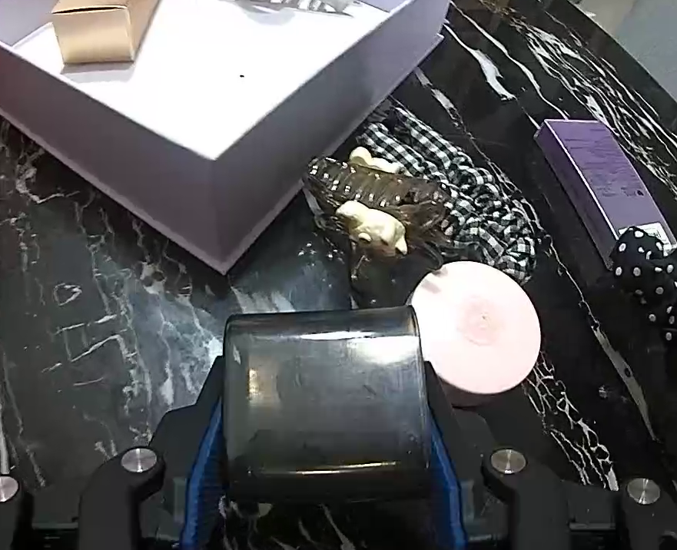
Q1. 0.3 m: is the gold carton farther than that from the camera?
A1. no

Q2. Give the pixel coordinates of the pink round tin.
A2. <479, 328>

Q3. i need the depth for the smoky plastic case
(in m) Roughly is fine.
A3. The range from the camera to the smoky plastic case is 0.09 m.

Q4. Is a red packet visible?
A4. no

